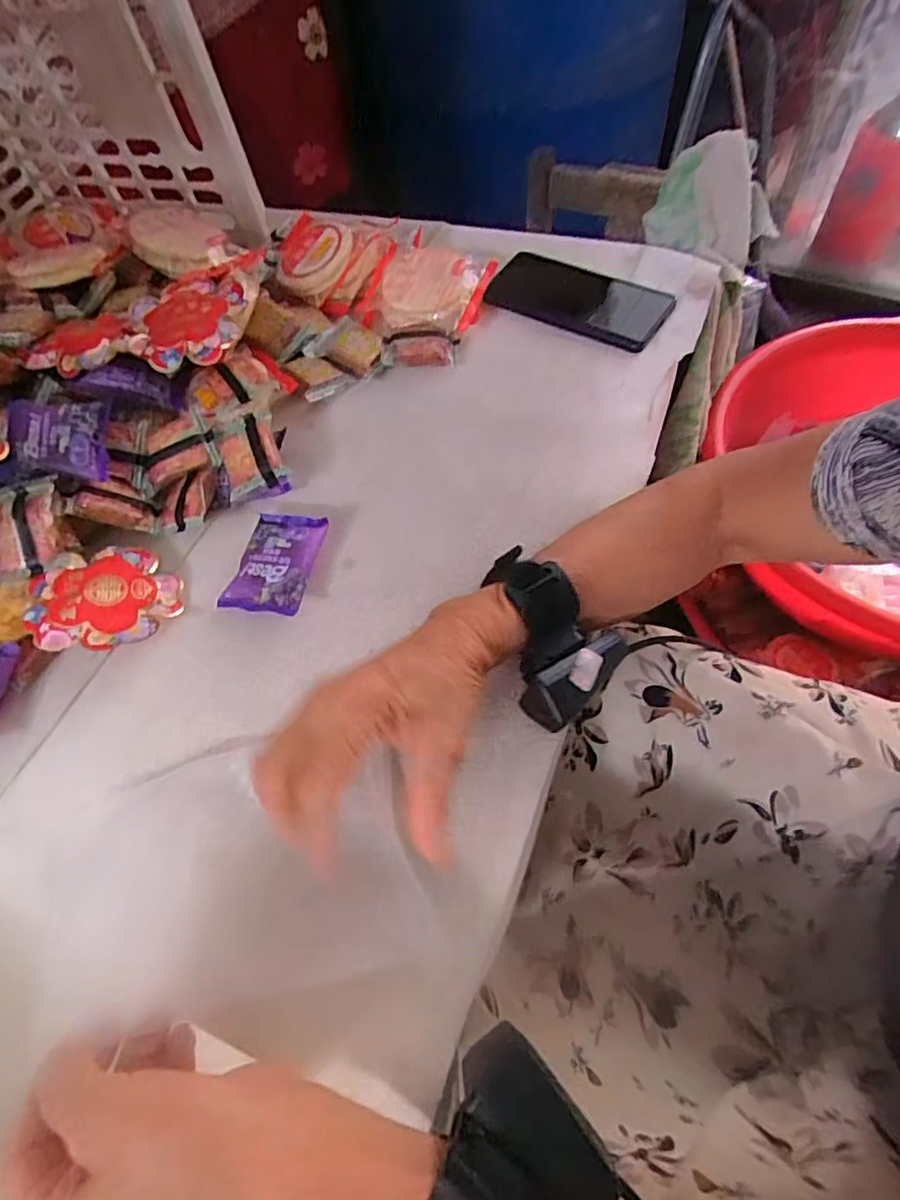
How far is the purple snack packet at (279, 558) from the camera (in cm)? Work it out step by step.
Edge pixels: (294, 514), (257, 613)
Physical size parallel to the image plane ≈ 7.7 cm
Size in the image = √((294 - 257)² + (613 - 514)²) = 106 px
Focal length ≈ 610 px
Depth = focal length × physical size / size in the image = 610 × 7.7 / 106 = 44.3 cm
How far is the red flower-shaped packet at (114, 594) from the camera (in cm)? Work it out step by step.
Edge pixels: (31, 638), (181, 579)
Physical size parallel to the image plane ≈ 11.4 cm
Size in the image = √((181 - 31)² + (638 - 579)²) = 161 px
Depth = focal length × physical size / size in the image = 610 × 11.4 / 161 = 43.2 cm
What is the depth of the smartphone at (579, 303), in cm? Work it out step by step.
Edge pixels: (496, 274), (660, 328)
Physical size parallel to the image plane ≈ 16.0 cm
Size in the image = √((660 - 496)² + (328 - 274)²) = 173 px
Depth = focal length × physical size / size in the image = 610 × 16.0 / 173 = 56.4 cm
